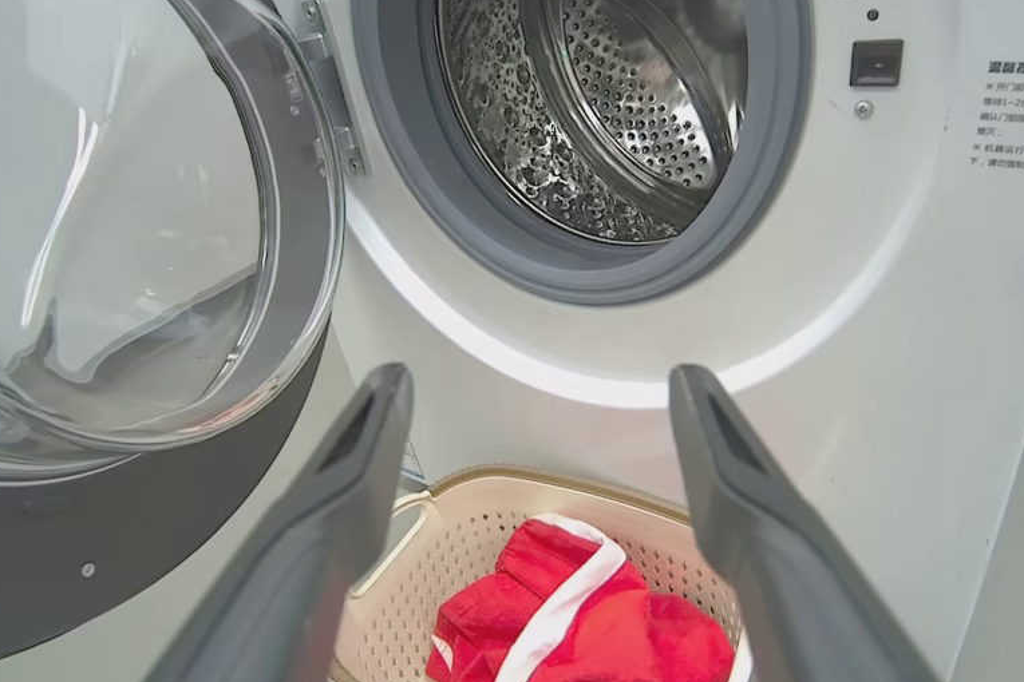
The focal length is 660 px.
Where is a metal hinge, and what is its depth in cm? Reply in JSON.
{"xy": [316, 35], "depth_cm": 45.0}
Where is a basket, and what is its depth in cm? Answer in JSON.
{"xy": [482, 500], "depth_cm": 57.8}
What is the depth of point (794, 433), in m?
0.398
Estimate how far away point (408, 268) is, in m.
0.561
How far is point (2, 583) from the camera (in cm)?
29.2
